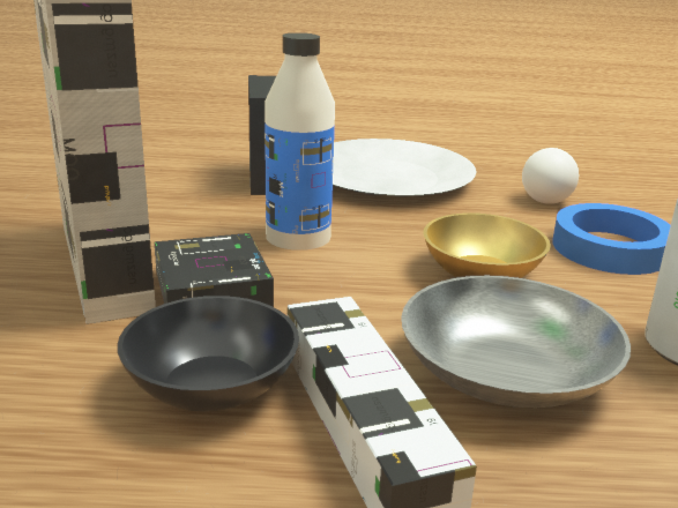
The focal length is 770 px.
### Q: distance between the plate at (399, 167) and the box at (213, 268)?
35.0 centimeters

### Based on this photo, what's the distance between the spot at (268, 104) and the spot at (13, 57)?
86.8 centimeters

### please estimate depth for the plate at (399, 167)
86.2 centimeters

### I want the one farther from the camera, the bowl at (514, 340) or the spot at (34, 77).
the spot at (34, 77)

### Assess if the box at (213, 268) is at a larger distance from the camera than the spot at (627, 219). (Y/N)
N

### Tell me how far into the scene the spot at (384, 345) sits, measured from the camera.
45.8 centimeters

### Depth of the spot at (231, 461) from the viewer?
41.8 centimeters

